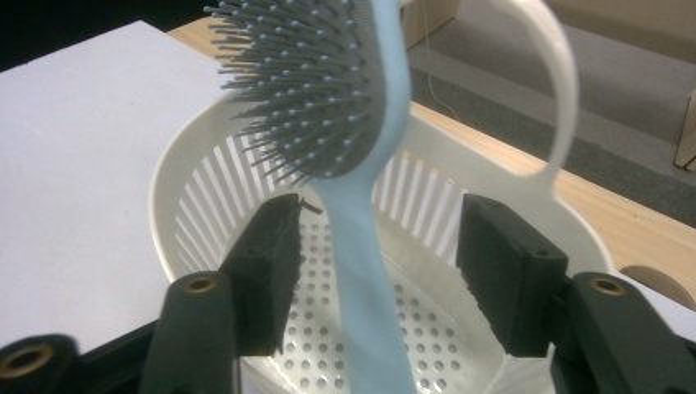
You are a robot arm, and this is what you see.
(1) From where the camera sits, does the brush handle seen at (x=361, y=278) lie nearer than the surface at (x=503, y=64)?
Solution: yes
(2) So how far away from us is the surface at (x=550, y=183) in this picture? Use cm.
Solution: 12.3 cm or so.
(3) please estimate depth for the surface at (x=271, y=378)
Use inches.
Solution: About 7.0 in.
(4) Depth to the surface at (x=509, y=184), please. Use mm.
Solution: Looks like 134 mm.
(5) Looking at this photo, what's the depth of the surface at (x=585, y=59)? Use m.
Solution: About 1.741 m.
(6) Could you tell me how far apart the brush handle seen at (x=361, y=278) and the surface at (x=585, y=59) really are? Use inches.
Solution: That's roughly 84.0 in.
